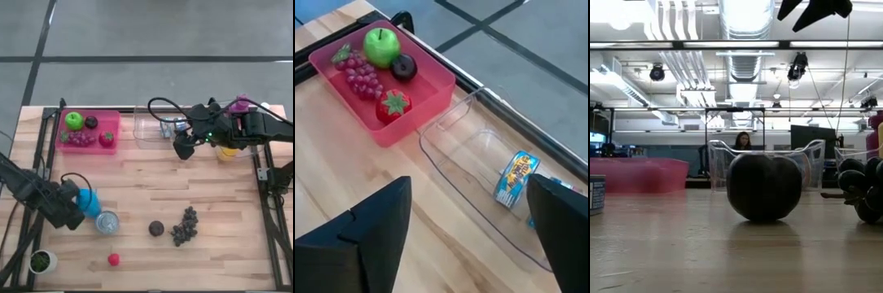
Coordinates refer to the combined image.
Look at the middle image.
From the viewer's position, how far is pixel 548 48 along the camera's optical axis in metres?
1.865

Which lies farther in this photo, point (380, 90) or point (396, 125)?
point (380, 90)

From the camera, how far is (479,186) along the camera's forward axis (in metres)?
0.446

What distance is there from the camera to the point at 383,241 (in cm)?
7.3

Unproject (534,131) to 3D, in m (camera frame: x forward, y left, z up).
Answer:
(0.482, -0.170, 0.028)

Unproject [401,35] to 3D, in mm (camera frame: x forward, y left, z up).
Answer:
(562, 83, 236)

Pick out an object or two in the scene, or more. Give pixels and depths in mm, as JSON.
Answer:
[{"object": "small can", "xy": [517, 176], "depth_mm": 360}]

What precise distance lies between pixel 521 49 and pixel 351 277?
6.688ft

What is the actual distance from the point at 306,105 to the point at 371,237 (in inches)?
22.14

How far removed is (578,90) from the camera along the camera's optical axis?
165.4cm

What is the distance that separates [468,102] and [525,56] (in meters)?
1.494

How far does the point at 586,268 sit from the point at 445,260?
347 mm

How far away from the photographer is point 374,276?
6.7 cm

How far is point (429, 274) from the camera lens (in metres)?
0.380

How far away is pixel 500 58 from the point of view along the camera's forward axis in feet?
5.986

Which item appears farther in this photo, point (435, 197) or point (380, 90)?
point (380, 90)

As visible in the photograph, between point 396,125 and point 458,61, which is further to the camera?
point 458,61

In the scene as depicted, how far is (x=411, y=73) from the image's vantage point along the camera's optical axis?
1.767 feet
